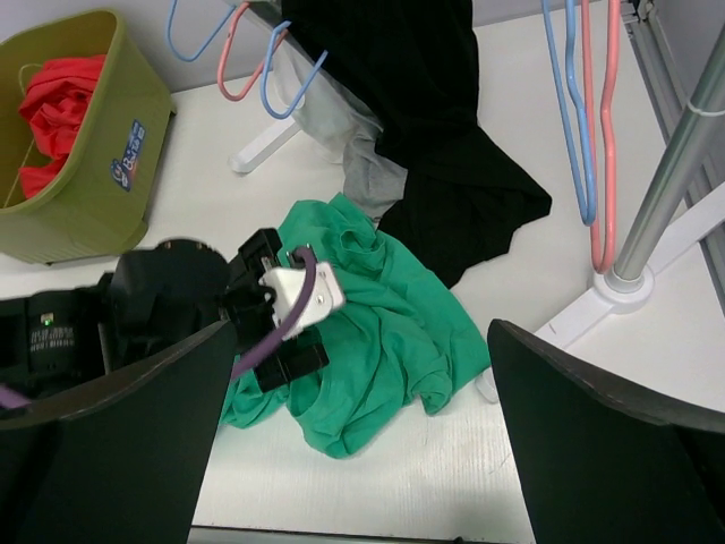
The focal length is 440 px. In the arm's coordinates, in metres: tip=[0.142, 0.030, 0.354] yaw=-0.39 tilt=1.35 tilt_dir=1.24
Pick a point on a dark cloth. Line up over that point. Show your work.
Dark cloth: at (403, 53)
Where the gripper would land: (449, 440)
Error right in the picture ~ 0.002 m
Error up in the picture ~ 0.325 m
Picture right, in the arm's axes = (cos(yaw), sin(yaw)) = (cos(-0.39), sin(-0.39)) = (0.925, -0.380)
Picture up, in the arm's axes = (-sin(yaw), cos(yaw)) = (0.380, 0.925)
Move = error right * picture right + error up * picture up = 0.002 * (0.925, -0.380) + 0.325 * (0.380, 0.925) = (0.125, 0.300) m
Target = tip + move = (0.142, 0.030) + (0.125, 0.300) = (0.267, 0.330) m
Length of the move = sqrt(0.125**2 + 0.300**2) = 0.325 m
Lined up before the move (within 0.02 m)? 0.325 >= 0.02, so no
